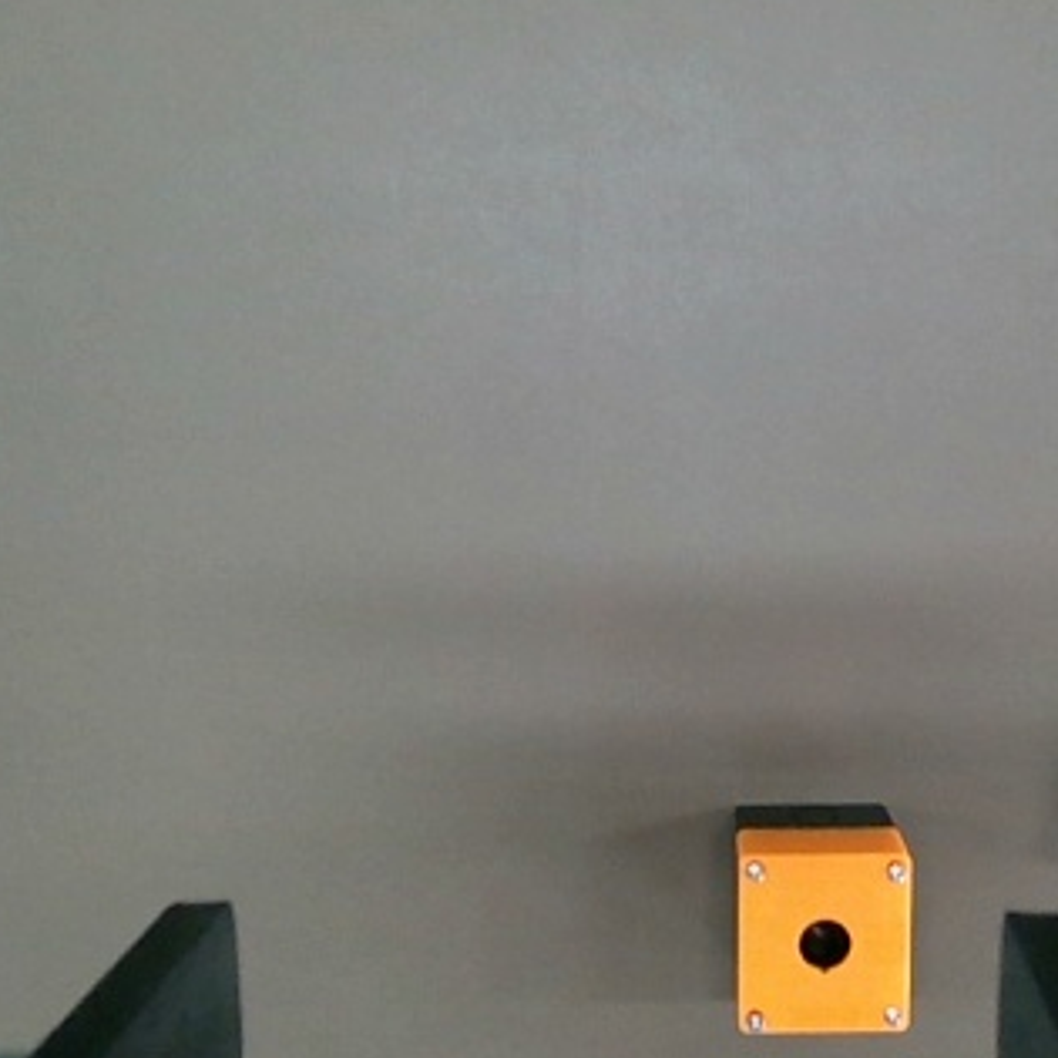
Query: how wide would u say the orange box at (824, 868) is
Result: ~7.1 cm
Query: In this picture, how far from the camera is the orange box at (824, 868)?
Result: ~53.7 cm
